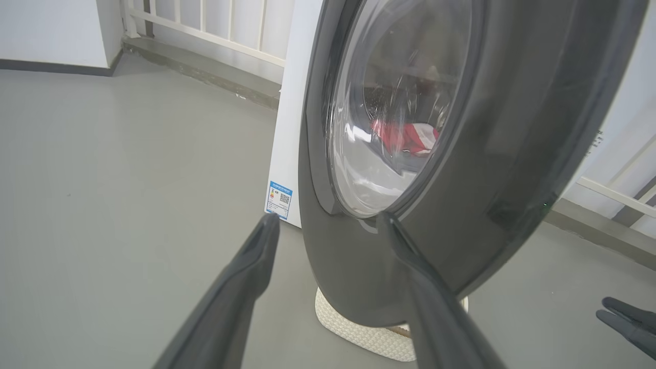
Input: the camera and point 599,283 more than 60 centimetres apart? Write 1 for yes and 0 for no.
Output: 1
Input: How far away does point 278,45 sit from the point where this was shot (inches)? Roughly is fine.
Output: about 55 inches
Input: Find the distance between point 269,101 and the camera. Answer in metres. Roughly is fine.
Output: about 1.39 metres
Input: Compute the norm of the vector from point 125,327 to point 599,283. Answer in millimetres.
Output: about 1552 millimetres
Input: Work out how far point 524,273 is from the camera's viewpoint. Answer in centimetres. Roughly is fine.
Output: about 88 centimetres
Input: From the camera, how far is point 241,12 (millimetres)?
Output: about 1361 millimetres
